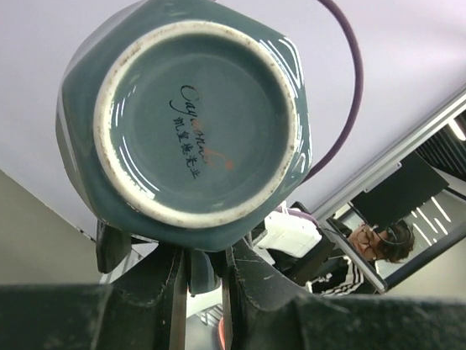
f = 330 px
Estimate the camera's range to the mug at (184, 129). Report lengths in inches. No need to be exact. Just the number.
3

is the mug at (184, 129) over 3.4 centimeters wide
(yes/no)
Yes

